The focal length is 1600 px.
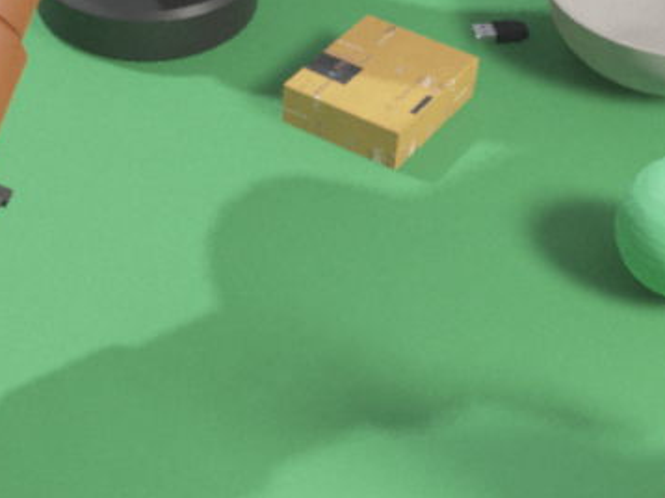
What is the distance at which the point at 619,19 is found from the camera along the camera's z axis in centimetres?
98.6

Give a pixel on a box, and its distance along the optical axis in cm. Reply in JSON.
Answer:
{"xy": [379, 91], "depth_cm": 87.9}

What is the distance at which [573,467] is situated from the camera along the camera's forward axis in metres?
0.721

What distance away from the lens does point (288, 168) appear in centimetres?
86.6

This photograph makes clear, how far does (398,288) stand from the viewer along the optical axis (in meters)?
0.800

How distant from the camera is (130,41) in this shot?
0.917 meters

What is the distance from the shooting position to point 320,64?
2.936ft
